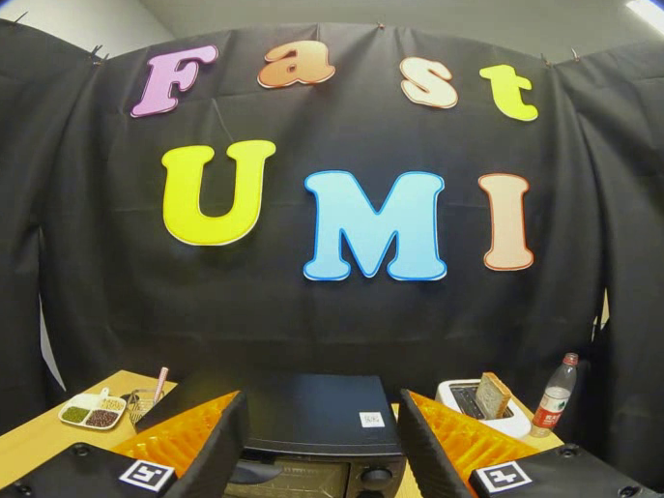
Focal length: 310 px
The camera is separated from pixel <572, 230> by 72.9 cm.
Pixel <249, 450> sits 26.0 cm from the camera.
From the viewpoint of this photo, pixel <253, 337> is 74.1 cm away.
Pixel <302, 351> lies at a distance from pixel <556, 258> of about 78.7 cm.
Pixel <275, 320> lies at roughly 74.5 cm from the camera.
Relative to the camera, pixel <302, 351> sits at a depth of 74.4 cm.
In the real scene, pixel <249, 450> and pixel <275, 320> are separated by 49.0 cm, point to point.
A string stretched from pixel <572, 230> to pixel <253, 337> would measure 98.3 cm.
